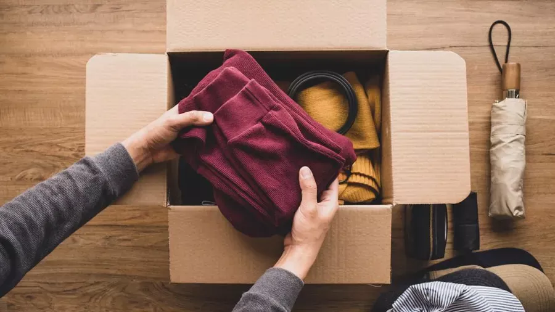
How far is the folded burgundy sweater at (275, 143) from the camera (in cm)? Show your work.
Endpoints: (197, 83), (320, 194)
Physical span ≈ 24.7 cm
Span in pixels = √((320 − 197)² + (194 − 83)²) = 166 px
Focal length ≈ 400 px
Depth = focal length × physical span ÷ span in pixels = 400 × 24.7 ÷ 166 = 59.5 cm
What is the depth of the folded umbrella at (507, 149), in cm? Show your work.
Endpoints: (509, 62), (505, 217)
Physical span ≈ 36.2 cm
Span in pixels = √((509 − 505)² + (217 − 62)²) = 155 px
Depth = focal length × physical span ÷ span in pixels = 400 × 36.2 ÷ 155 = 93.4 cm
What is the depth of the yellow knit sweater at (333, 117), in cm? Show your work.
Endpoints: (323, 81), (376, 201)
Physical span ≈ 24.2 cm
Span in pixels = √((376 − 323)² + (201 − 81)²) = 131 px
Depth = focal length × physical span ÷ span in pixels = 400 × 24.2 ÷ 131 = 73.9 cm
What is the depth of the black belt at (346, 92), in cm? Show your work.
Endpoints: (293, 79), (353, 123)
Physical span ≈ 13.3 cm
Span in pixels = √((353 − 293)² + (123 − 79)²) = 74 px
Depth = focal length × physical span ÷ span in pixels = 400 × 13.3 ÷ 74 = 71.9 cm
